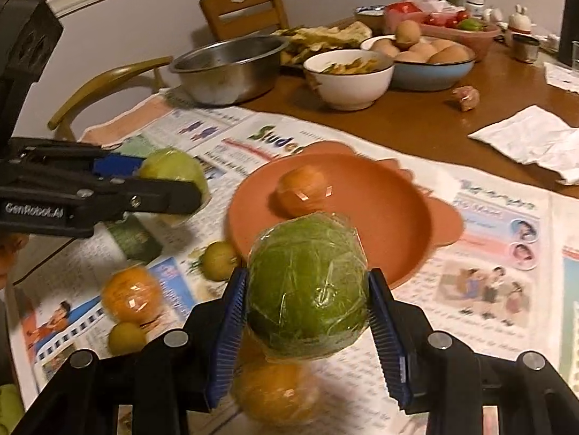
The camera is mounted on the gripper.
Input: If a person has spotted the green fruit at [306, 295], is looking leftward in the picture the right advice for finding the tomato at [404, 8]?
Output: No.
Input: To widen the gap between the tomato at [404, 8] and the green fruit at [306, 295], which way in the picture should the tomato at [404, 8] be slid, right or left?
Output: Right.
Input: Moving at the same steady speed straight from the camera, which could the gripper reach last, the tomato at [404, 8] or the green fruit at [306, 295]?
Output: The tomato.
